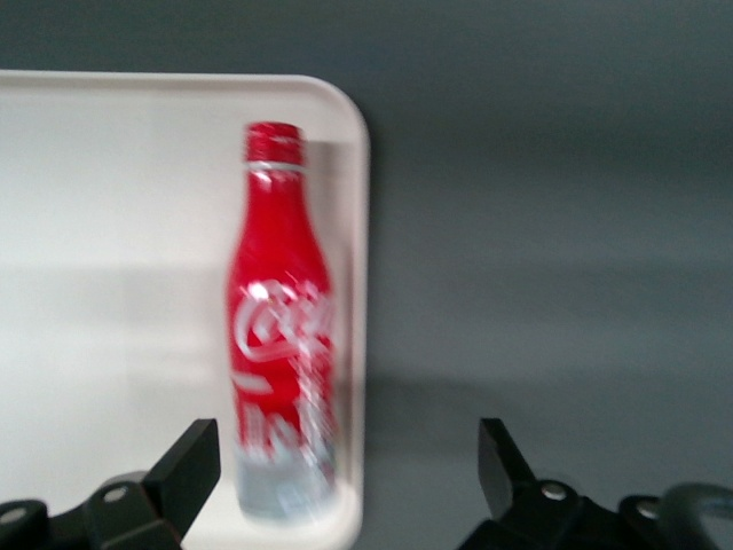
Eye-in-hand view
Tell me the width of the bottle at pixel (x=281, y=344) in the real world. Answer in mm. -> 50
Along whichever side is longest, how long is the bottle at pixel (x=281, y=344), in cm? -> 19.2
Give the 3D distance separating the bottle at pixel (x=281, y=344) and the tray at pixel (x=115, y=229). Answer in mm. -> 126
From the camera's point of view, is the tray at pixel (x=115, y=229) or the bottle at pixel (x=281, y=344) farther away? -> tray
